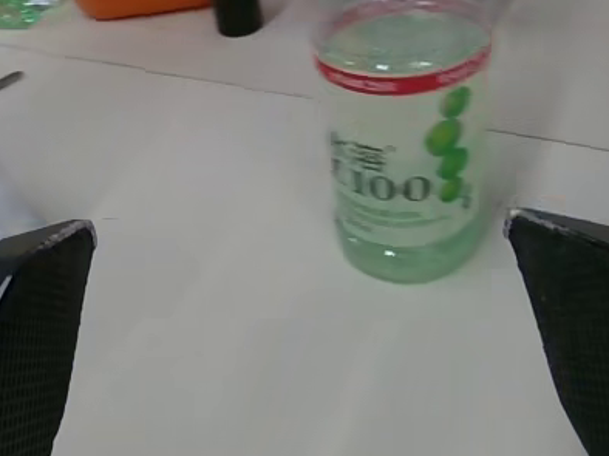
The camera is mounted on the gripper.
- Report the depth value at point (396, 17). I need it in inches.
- 7.5 inches
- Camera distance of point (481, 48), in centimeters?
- 20.5 centimeters
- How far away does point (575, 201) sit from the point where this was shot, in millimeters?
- 283 millimeters
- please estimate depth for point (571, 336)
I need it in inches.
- 3.5 inches
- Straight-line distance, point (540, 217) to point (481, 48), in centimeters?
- 12.2 centimeters
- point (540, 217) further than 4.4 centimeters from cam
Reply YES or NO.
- YES
